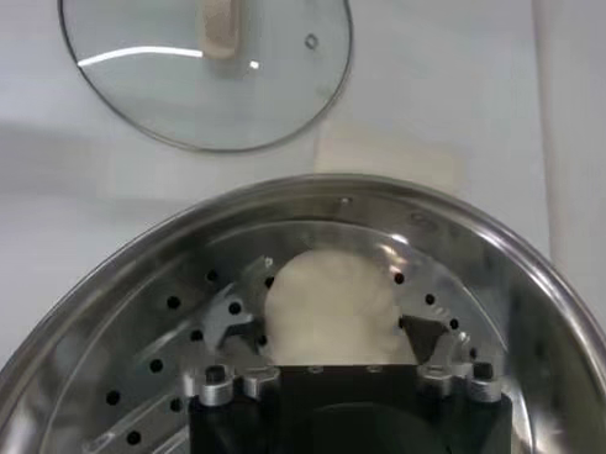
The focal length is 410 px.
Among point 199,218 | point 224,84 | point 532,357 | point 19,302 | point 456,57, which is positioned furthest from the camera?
point 456,57

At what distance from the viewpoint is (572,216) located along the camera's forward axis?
1.506 feet

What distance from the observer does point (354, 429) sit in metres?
0.127

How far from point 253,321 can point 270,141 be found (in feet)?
0.689

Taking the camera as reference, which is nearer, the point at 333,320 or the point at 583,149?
the point at 333,320

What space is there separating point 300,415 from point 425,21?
0.476 meters

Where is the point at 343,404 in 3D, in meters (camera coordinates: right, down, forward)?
(0.014, 0.061, 0.138)

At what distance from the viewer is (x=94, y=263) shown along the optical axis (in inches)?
14.02

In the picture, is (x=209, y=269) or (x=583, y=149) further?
(x=583, y=149)

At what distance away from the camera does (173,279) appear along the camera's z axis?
21.8cm

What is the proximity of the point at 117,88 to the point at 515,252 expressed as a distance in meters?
0.365

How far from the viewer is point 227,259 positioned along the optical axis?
0.745ft

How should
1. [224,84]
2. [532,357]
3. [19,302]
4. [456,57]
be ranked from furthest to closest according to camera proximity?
[456,57], [224,84], [19,302], [532,357]

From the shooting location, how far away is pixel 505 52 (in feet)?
1.605

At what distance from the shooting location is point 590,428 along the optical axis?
202mm

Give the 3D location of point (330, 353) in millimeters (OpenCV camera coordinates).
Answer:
(16, 74, 235)

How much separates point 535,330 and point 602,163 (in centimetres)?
38.5

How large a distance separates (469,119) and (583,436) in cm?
34.9

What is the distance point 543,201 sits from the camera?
0.463 meters

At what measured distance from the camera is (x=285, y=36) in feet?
1.413

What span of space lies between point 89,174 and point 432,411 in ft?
1.140

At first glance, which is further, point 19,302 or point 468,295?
point 19,302

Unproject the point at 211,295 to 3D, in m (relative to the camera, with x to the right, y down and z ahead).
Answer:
(-0.053, 0.040, 0.236)
